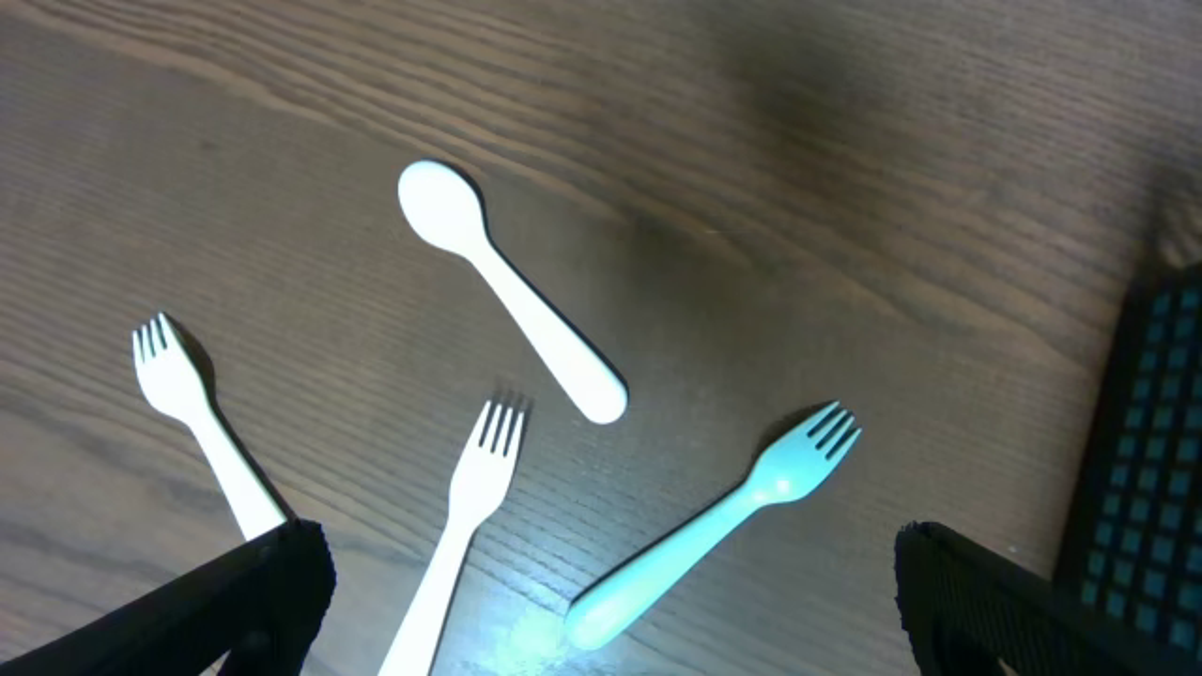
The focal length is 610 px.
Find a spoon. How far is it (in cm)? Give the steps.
Pixel: (440, 199)
Endpoints: (406, 168), (625, 405)
Apparent span = sqrt((625 - 406)^2 + (405 - 168)^2) = 323 px
Actual span ≈ 15.8 cm
Depth = focal length * actual span / apparent span = 610 * 15.8 / 323 = 29.8 cm
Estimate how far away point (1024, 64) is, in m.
0.29
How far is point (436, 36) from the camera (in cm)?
31.2
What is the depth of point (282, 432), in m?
0.29
